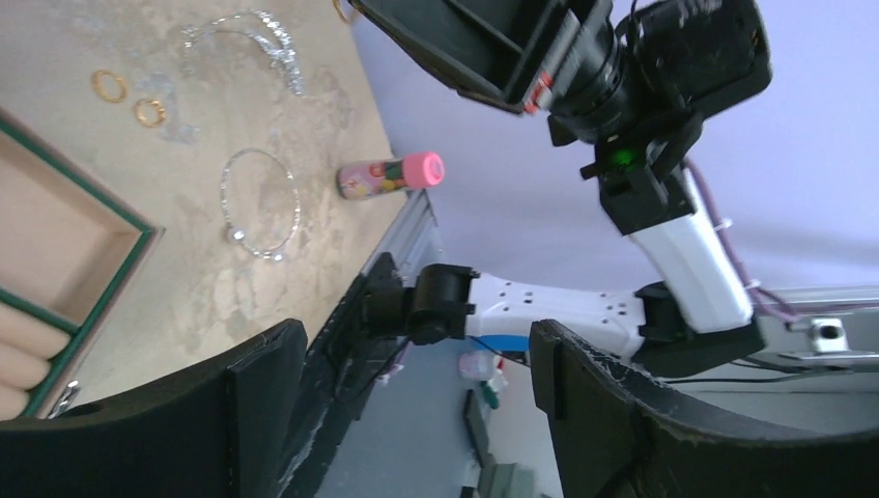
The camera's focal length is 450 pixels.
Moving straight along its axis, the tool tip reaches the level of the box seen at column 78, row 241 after 0.09 m.
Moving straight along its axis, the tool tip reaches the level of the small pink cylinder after 0.35 m.
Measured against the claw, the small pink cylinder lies left.
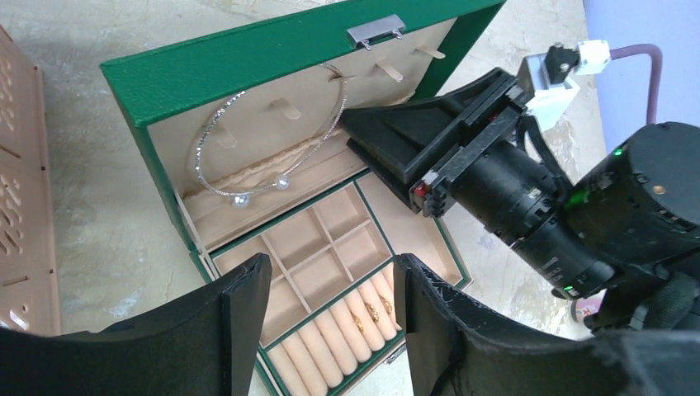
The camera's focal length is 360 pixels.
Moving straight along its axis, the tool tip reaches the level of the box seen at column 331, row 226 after 0.13 m.
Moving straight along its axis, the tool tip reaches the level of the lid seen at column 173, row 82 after 0.04 m.
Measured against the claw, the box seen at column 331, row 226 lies left.
